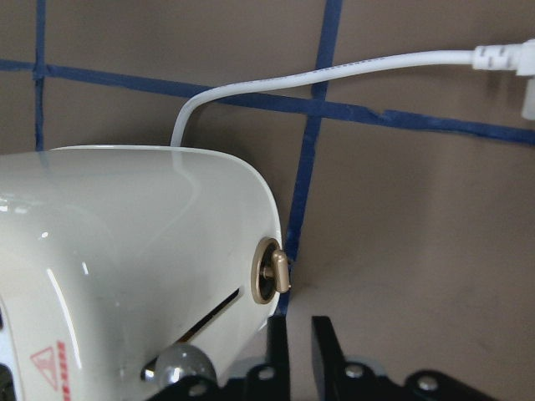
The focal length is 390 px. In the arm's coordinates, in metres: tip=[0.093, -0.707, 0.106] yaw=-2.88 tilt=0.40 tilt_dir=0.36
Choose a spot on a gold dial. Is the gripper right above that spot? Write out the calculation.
Gold dial: pixel (272, 281)
Where the gripper would land: (350, 268)
Error right in the image ≈ -0.037 m
Error up in the image ≈ 0.003 m
Image right, in the arm's axes = (cos(yaw), sin(yaw)) = (cos(-2.88), sin(-2.88)) = (-0.966, -0.259)
Image up, in the arm's axes = (-sin(yaw), cos(yaw)) = (0.259, -0.966)
Move = error right * image right + error up * image up = -0.037 * (-0.966, -0.259) + 0.003 * (0.259, -0.966) = (0.037, 0.007) m
New position = tip + move = (0.093, -0.707) + (0.037, 0.007) = (0.130, -0.700) m
Length of the move = sqrt(0.037^2 + 0.007^2) = 0.038 m
Lined up (within 0.02 m)? 0.038 >= 0.02, so no
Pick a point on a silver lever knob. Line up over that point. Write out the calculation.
Silver lever knob: pixel (180, 360)
Where the gripper would land: (350, 268)
Error right in the image ≈ -0.027 m
Error up in the image ≈ 0.009 m (as if seen from straight overhead; perspective puts the point's pixel below the landing spot)
Image right, in the arm's axes = (cos(yaw), sin(yaw)) = (cos(-2.88), sin(-2.88)) = (-0.966, -0.259)
Image up, in the arm's axes = (-sin(yaw), cos(yaw)) = (0.259, -0.966)
Move = error right * image right + error up * image up = -0.027 * (-0.966, -0.259) + 0.009 * (0.259, -0.966) = (0.028, -0.002) m
New position = tip + move = (0.093, -0.707) + (0.028, -0.002) = (0.121, -0.709) m
Length of the move = sqrt(0.028^2 + (-0.002)^2) = 0.028 m
Lined up before moving (within 0.02 m)? 0.028 >= 0.02, so no
